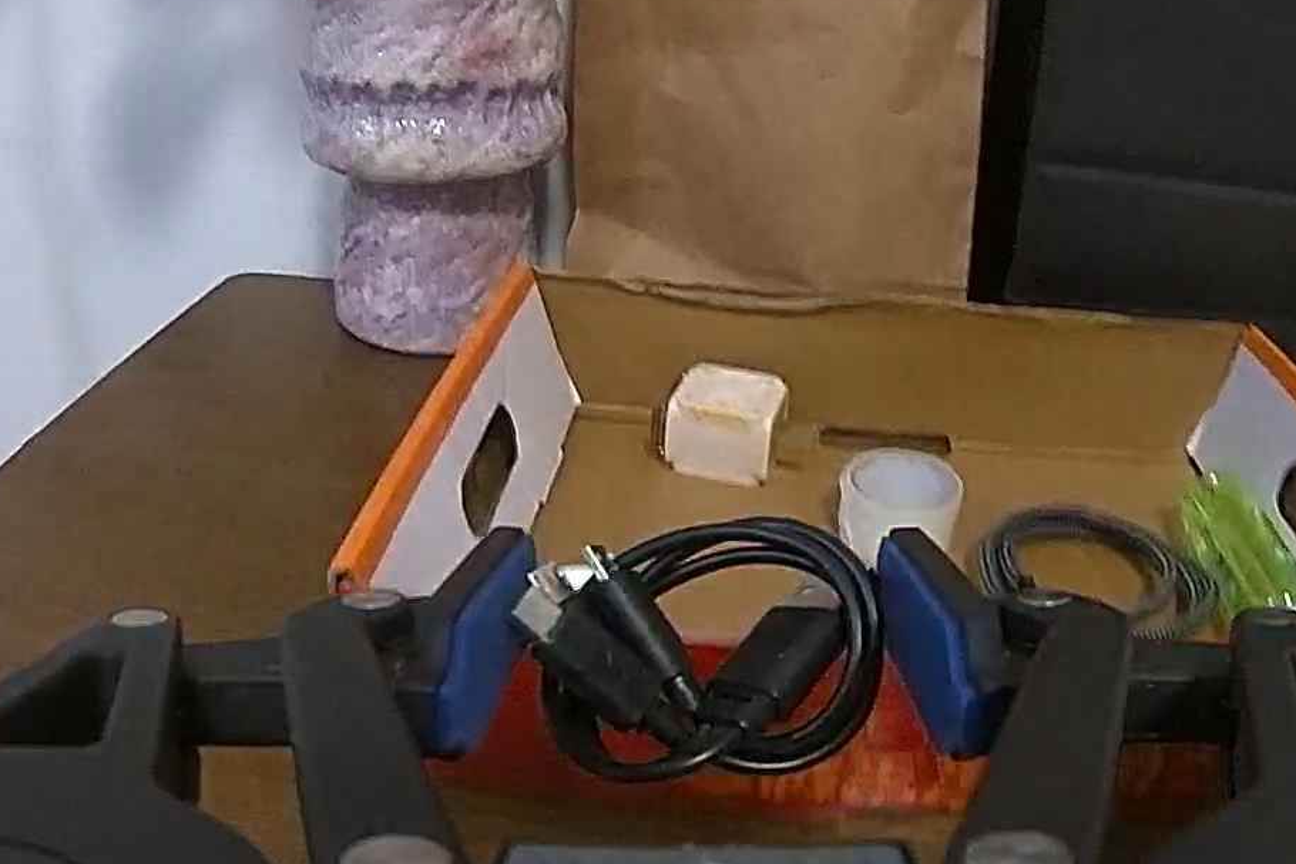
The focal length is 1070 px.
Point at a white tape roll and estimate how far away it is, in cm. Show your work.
Location: (899, 503)
Edge pixels: (836, 508), (960, 508)
Apparent size = 960 − 836 = 124 px
True size ≈ 4.6 cm
Distance = focal length × true size ÷ apparent size = 1070 × 4.6 ÷ 124 = 39.7 cm
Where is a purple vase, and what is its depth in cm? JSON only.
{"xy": [433, 111], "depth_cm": 46.3}
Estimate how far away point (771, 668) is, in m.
0.14
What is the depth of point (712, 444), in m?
0.42
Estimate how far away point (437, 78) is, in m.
0.45
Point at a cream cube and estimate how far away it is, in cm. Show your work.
Location: (725, 420)
Edge pixels: (708, 480), (732, 367)
Apparent size = √((732 − 708)² + (480 − 367)²) = 116 px
True size ≈ 4.9 cm
Distance = focal length × true size ÷ apparent size = 1070 × 4.9 ÷ 116 = 45.2 cm
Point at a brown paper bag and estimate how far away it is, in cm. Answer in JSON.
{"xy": [782, 54], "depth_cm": 49.7}
